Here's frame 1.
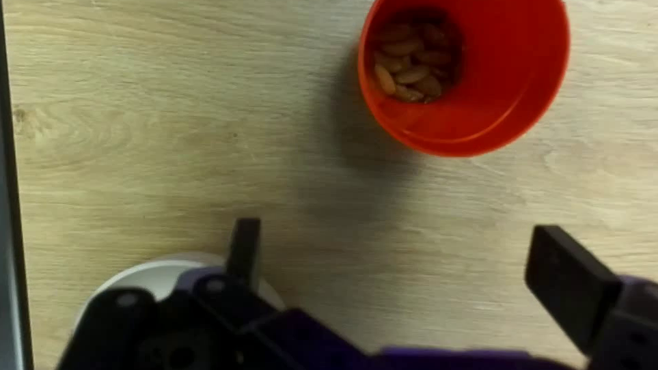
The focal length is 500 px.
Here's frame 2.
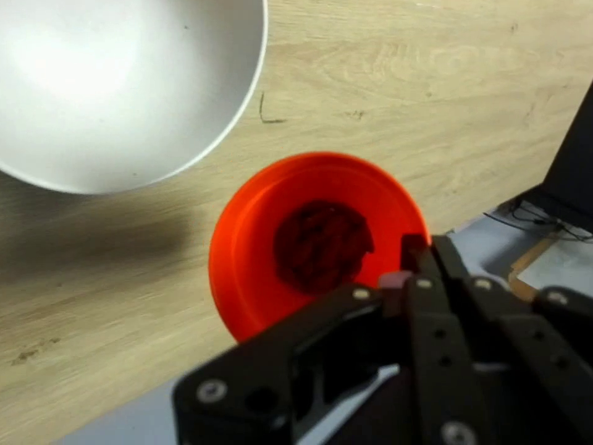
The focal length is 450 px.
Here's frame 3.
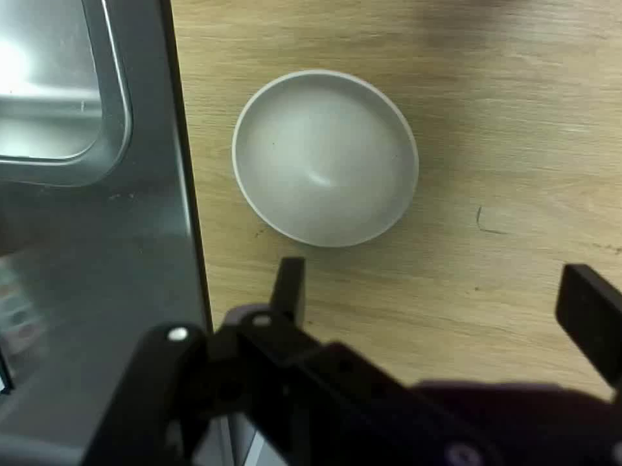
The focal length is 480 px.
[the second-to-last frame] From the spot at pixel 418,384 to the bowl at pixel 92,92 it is twenty-four centimetres.
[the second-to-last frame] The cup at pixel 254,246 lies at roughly nineteen centimetres from the camera.
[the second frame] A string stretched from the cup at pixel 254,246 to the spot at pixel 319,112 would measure twenty-three centimetres.
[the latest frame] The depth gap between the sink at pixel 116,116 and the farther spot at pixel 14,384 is twenty-six centimetres.
